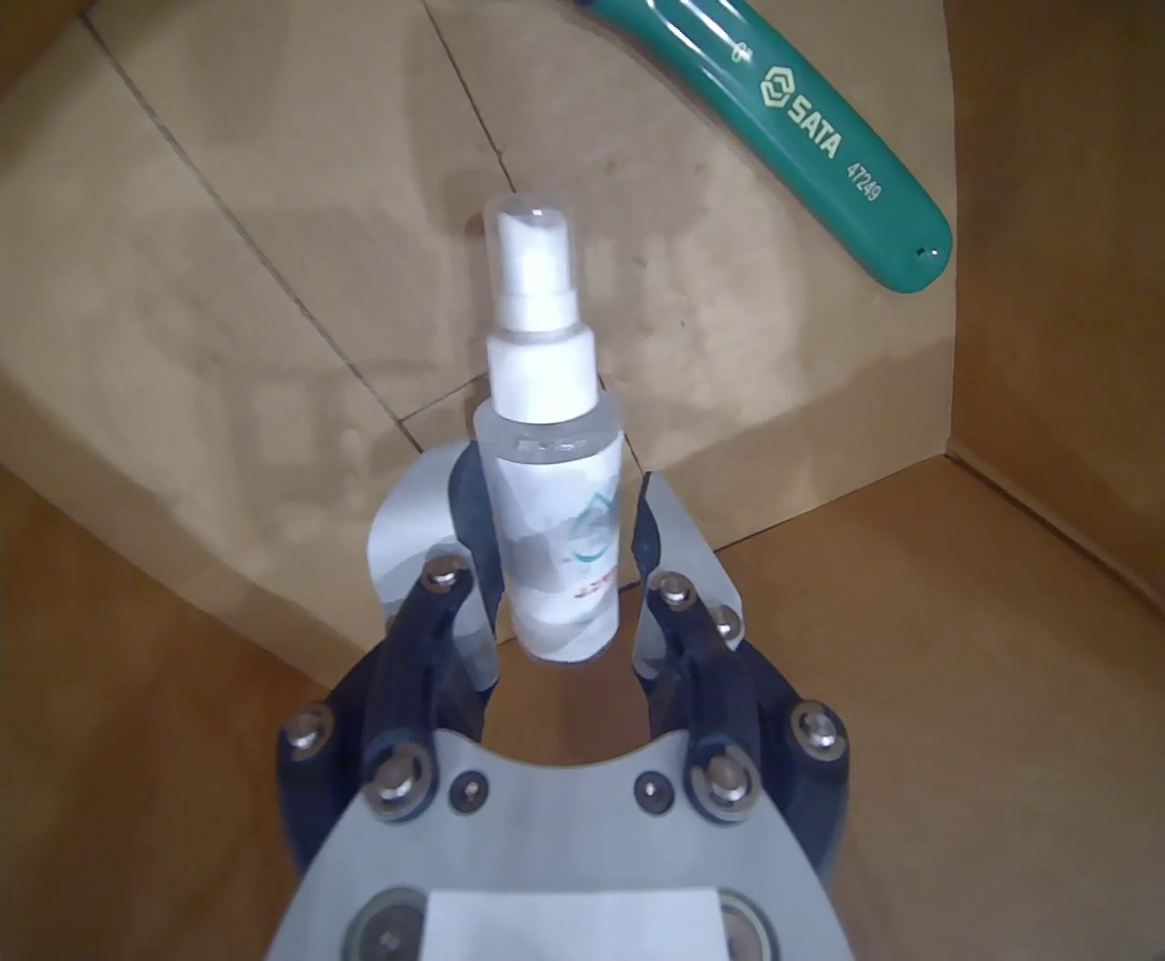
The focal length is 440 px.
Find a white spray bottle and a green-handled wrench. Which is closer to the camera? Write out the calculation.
White spray bottle: pixel (548, 431), depth ≈ 10.5 cm
Green-handled wrench: pixel (725, 51), depth ≈ 8.5 cm
Compare the depths: 8.5 < 10.5
Answer: green-handled wrench
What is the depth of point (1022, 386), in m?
0.12
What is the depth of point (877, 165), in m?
0.10
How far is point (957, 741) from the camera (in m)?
0.10
